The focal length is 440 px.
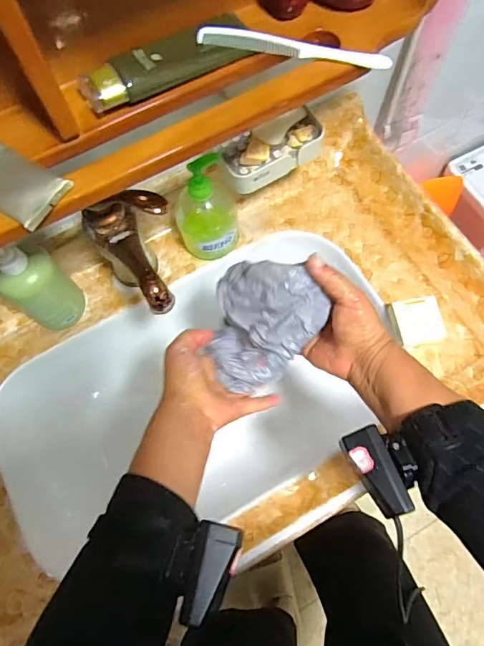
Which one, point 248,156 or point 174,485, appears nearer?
point 174,485

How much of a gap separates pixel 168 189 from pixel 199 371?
314 mm

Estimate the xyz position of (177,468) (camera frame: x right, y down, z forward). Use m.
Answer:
(-0.055, 0.124, 0.374)

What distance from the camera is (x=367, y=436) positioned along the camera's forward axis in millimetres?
361

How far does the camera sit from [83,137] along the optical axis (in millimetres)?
399

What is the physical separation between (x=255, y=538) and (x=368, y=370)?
25.4 centimetres

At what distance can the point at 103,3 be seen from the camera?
43.0 centimetres

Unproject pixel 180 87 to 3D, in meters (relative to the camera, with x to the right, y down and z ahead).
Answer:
(-0.058, -0.222, 0.413)

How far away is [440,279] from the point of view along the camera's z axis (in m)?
0.626

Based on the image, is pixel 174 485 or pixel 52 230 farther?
pixel 52 230

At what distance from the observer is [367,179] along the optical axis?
68.6 centimetres

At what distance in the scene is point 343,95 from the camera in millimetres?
661

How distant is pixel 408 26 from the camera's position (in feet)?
1.401

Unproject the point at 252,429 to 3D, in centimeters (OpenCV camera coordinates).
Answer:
(1.7, 17.0, 70.1)

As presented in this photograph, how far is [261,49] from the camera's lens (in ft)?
1.349

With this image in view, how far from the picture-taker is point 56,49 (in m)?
0.410

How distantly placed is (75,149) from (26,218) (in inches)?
3.33

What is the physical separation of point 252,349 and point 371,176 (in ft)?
1.251

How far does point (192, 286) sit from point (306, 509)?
1.146 feet

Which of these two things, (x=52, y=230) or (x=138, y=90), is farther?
(x=52, y=230)

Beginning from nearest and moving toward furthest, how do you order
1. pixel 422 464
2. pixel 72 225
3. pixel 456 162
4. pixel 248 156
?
pixel 422 464, pixel 248 156, pixel 72 225, pixel 456 162

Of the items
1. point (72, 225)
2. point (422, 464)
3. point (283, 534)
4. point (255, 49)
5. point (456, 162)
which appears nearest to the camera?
point (422, 464)

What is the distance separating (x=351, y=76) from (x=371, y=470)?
36.2 centimetres
